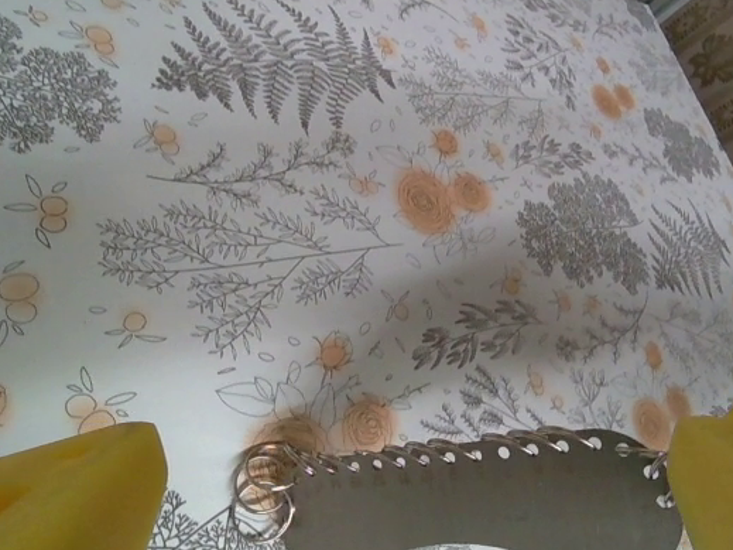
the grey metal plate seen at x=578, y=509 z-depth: 16 centimeters
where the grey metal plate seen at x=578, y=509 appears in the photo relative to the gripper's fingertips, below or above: below
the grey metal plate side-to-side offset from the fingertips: 5 centimeters right
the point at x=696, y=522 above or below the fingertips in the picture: below
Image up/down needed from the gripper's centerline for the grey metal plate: down
